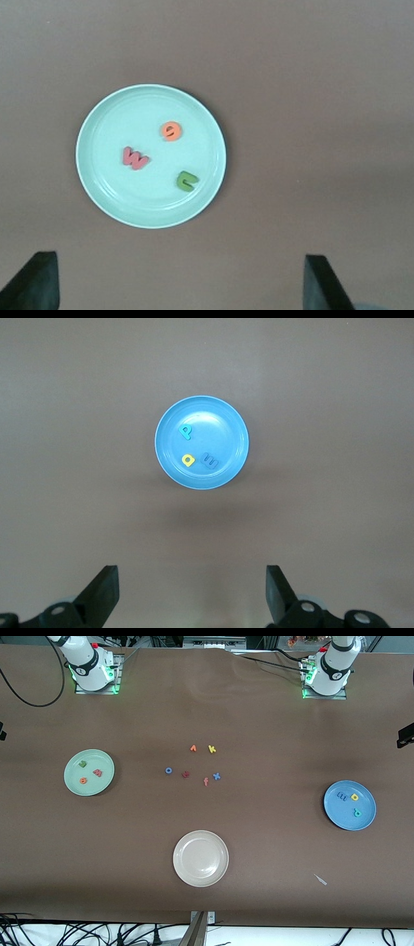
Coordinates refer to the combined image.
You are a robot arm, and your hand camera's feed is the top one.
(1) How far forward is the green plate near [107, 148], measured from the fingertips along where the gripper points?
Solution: 408 millimeters.
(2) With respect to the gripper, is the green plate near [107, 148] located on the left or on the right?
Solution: Left.
